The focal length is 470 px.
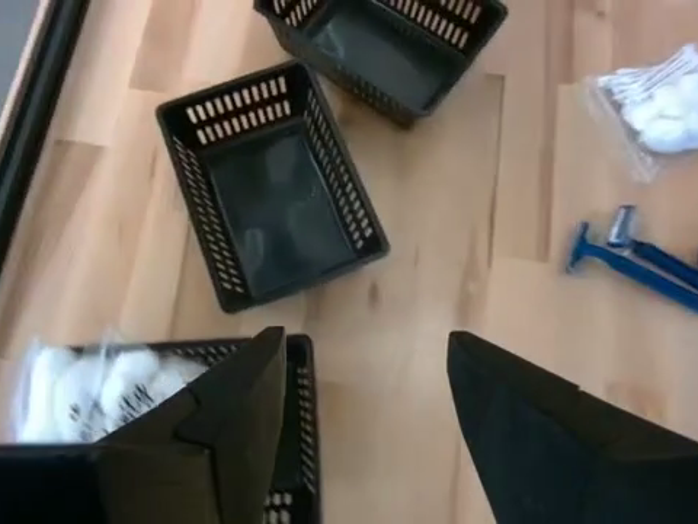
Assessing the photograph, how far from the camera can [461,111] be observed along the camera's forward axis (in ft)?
1.277

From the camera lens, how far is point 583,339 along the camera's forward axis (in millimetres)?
350

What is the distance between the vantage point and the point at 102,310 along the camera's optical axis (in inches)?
13.23

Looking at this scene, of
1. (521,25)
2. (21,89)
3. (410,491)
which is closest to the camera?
(410,491)

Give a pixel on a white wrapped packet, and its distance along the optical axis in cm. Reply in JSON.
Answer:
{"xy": [90, 393], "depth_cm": 24.9}

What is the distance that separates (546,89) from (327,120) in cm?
19.7

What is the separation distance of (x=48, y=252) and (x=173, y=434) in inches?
13.86

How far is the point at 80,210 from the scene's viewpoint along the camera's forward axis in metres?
0.353

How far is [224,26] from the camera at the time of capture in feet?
1.306

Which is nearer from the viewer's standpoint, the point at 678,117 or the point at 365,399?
the point at 365,399

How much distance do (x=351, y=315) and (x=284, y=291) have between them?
0.066 meters

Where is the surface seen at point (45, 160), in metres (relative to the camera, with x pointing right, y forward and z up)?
(-0.242, 0.361, 0.081)

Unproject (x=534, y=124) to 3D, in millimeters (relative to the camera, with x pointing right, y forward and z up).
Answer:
(150, 389, 111)

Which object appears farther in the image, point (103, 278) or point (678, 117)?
point (678, 117)

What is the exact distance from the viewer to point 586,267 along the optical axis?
36.3 cm

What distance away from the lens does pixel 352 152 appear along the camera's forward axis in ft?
1.232

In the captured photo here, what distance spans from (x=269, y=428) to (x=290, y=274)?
265 millimetres

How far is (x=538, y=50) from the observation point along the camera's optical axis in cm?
40.6
